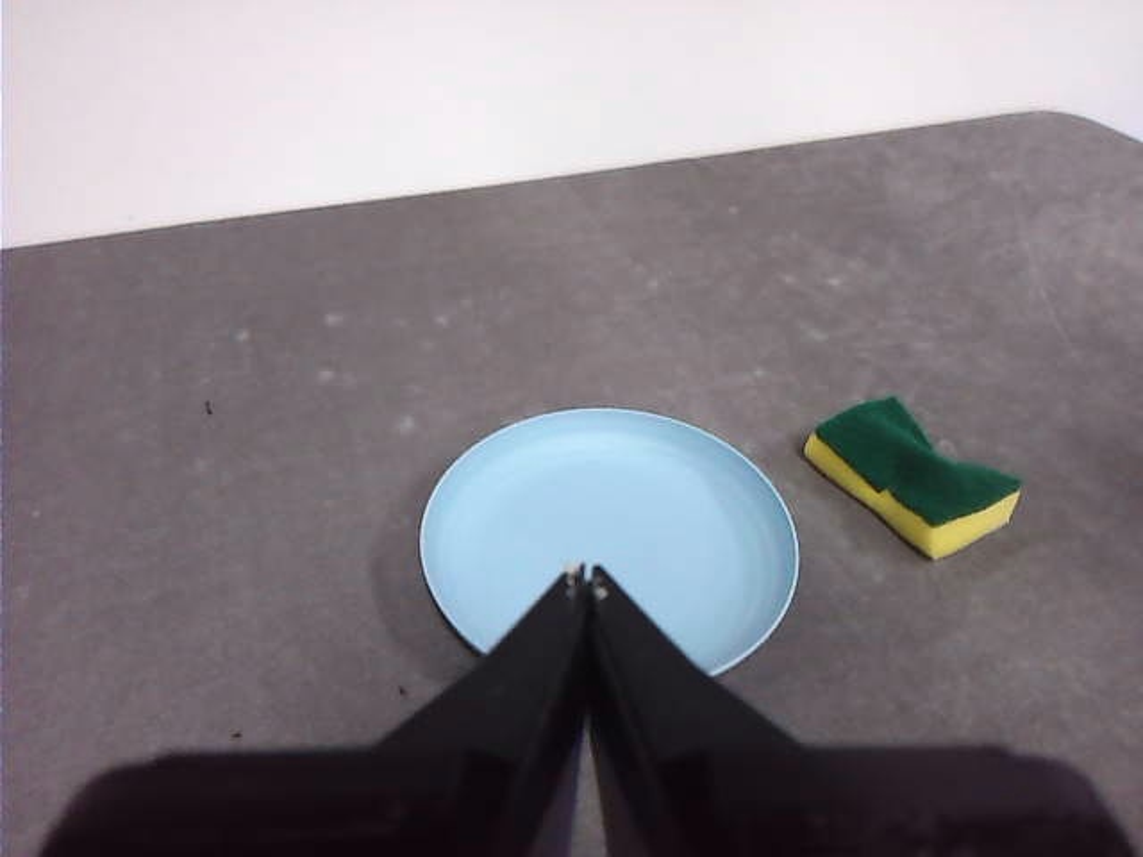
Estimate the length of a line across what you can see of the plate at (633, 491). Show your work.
True size: about 20.3 cm
Edge pixels: (423, 518), (797, 553)
Size in the image = sqrt((797 - 423)^2 + (553 - 518)^2) = 376 px
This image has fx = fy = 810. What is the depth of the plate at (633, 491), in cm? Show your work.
Depth = focal length * true size / size in the image = 810 * 20.3 / 376 = 43.7 cm
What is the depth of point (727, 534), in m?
0.461
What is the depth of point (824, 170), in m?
0.871
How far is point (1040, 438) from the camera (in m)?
0.543
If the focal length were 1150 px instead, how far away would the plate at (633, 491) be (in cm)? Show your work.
Depth = focal length * true size / size in the image = 1150 * 20.3 / 376 = 62.1 cm
